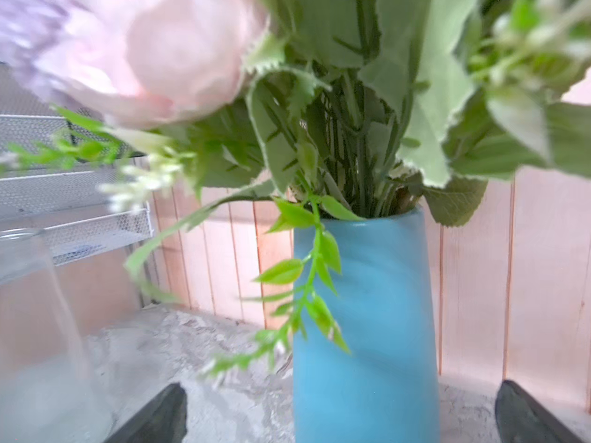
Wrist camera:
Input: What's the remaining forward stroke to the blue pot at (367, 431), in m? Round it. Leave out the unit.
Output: 0.03
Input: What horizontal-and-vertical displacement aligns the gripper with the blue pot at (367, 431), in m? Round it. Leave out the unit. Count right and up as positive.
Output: 0.02, -0.07
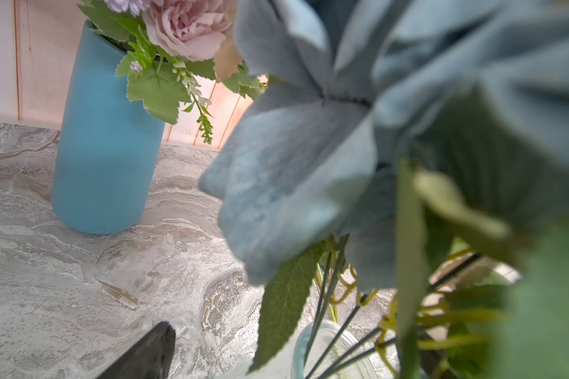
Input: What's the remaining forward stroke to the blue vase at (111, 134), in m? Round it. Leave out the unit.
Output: 0.16
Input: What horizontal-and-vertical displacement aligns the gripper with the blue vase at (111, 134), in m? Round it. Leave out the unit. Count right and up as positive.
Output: -0.16, 0.04
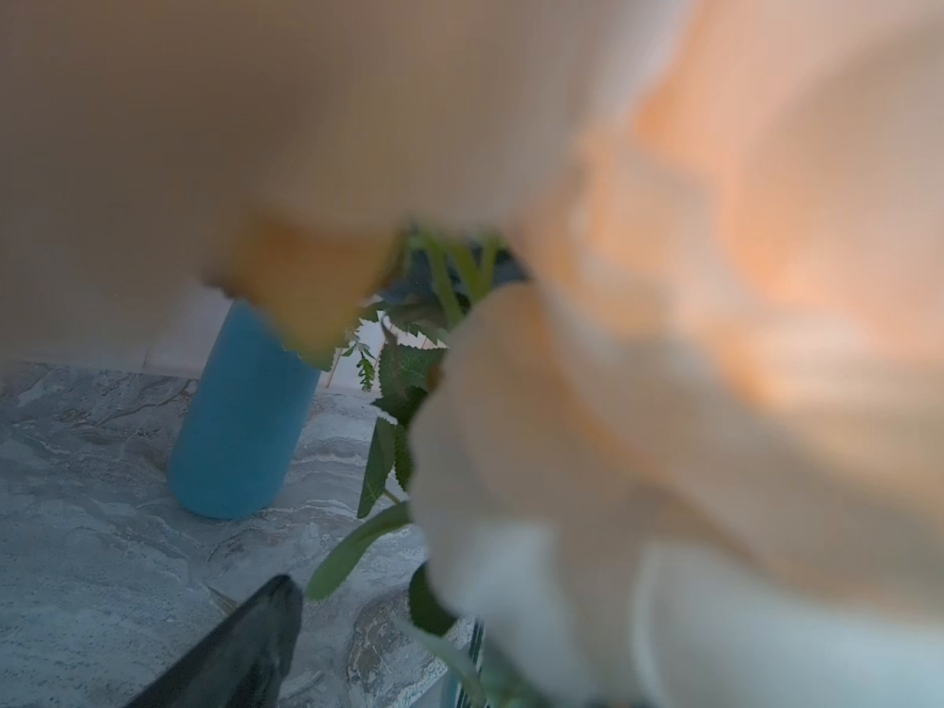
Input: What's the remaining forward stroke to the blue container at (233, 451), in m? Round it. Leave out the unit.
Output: 0.21
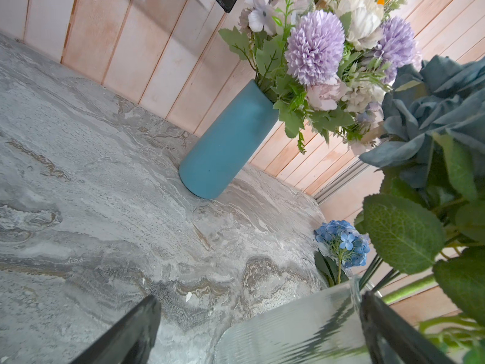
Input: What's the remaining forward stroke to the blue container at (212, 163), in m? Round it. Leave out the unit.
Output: 0.28
